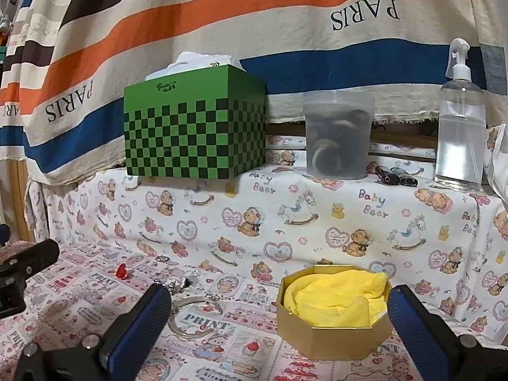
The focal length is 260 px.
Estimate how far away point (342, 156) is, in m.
0.286
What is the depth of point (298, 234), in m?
0.305
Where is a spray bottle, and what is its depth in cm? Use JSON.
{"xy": [461, 136], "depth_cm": 26.1}
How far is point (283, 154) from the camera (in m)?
0.392
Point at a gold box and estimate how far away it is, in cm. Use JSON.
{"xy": [318, 343], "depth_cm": 19.5}
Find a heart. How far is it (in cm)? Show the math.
Pixel: (280, 253)
Opposite edges: (263, 252), (292, 252)
Apparent size = 292 - 263 = 29 px
Real size: about 3.6 cm
Distance = focal length * real size / apparent size = 260 * 3.6 / 29 = 32.3 cm
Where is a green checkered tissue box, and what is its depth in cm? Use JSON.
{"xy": [199, 123], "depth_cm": 27.0}
